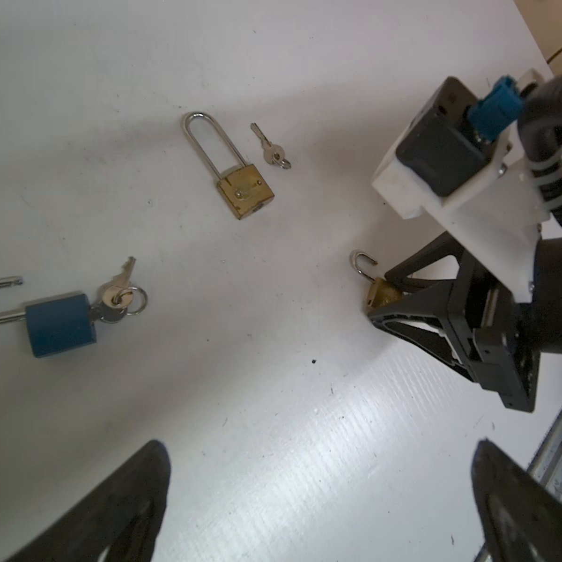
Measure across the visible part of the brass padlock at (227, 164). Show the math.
Physical size ≈ 8.0 cm
Edges: (192, 112), (258, 209)
Apparent size = √((258 - 192)² + (209 - 112)²) = 117 px
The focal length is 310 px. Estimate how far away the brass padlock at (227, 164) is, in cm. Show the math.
Depth = focal length × physical size / apparent size = 310 × 8.0 / 117 = 21.2 cm
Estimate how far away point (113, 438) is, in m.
0.161
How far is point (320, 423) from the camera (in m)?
0.207
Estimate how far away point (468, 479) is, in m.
0.247
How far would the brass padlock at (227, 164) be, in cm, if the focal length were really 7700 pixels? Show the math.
Depth = focal length × physical size / apparent size = 7700 × 8.0 / 117 = 526.5 cm
